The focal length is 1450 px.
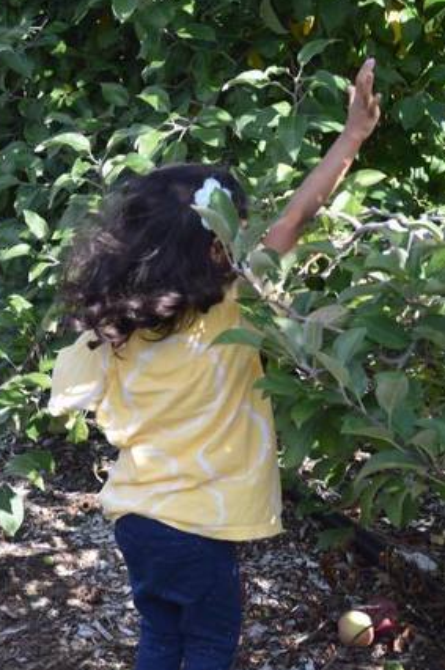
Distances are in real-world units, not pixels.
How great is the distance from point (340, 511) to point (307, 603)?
314mm

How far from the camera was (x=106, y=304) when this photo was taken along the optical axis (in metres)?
2.34

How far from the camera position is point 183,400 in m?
2.40

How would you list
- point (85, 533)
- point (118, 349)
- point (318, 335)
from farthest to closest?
point (85, 533), point (118, 349), point (318, 335)

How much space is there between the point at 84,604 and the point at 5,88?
1.22m

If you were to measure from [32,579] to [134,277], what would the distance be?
1259mm

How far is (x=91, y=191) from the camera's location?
3.14 m

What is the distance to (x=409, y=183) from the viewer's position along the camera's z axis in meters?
3.31

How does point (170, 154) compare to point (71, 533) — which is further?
point (71, 533)

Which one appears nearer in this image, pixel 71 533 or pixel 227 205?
pixel 227 205

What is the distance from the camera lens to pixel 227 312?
2404 mm

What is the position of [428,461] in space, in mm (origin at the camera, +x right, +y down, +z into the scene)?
(290, 178, 2045)

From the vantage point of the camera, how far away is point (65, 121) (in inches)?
120

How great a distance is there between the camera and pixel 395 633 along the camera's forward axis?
292 centimetres

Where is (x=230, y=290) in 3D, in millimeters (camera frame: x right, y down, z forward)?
(13, -74, 2390)

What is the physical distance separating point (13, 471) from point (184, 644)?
669 millimetres

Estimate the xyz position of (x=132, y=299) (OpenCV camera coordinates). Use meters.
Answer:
(-0.14, -0.06, 2.31)

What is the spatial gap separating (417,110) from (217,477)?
1.08 metres

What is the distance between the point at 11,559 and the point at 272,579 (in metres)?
0.65

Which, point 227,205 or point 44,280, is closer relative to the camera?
point 227,205

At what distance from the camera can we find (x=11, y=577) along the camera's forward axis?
336cm

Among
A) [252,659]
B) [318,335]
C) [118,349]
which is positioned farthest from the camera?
[252,659]

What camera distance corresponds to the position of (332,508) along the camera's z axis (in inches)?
131
